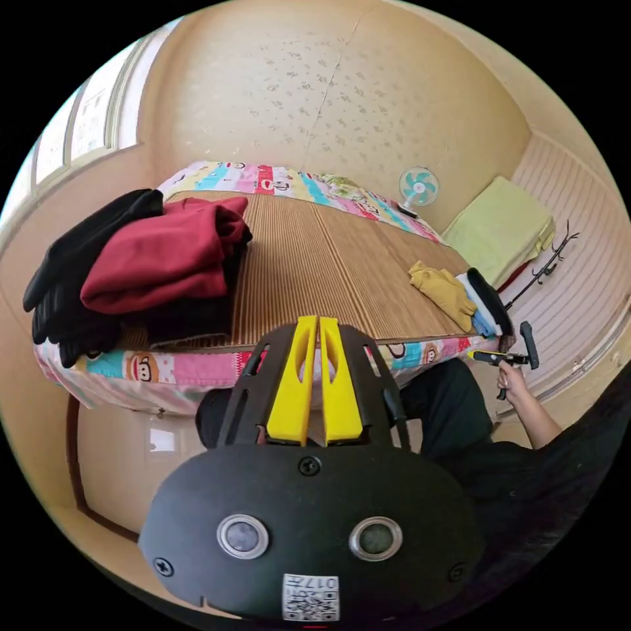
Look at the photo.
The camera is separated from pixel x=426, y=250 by 107.5 cm.
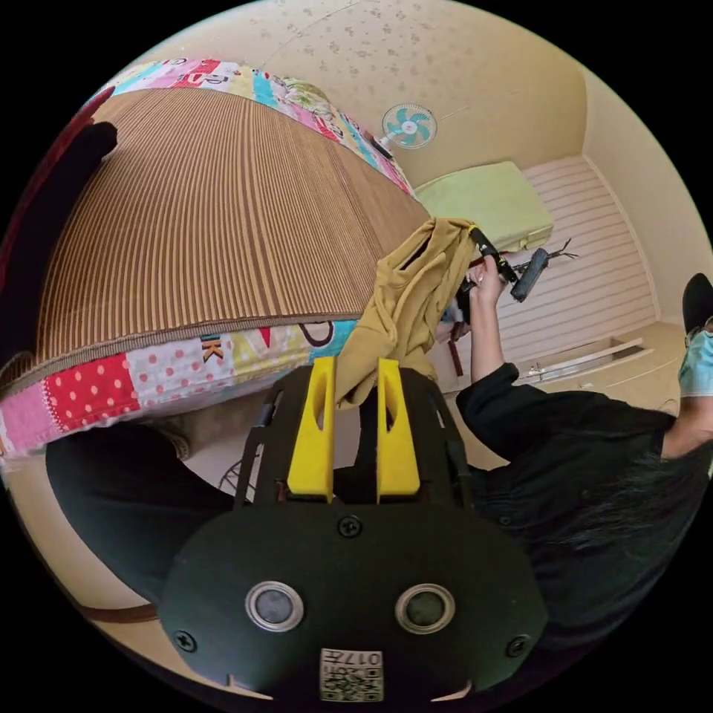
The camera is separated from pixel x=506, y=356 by 237.0 cm.
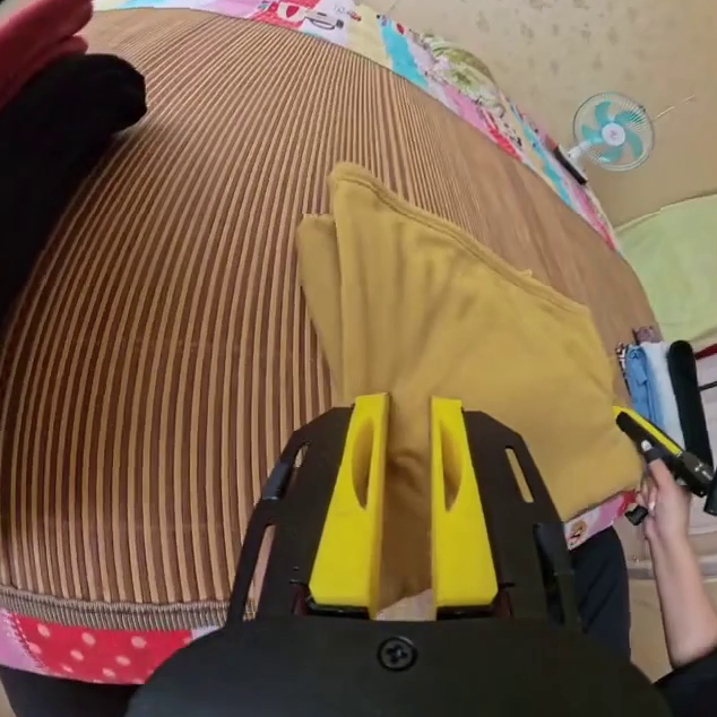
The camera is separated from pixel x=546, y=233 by 62.7 cm.
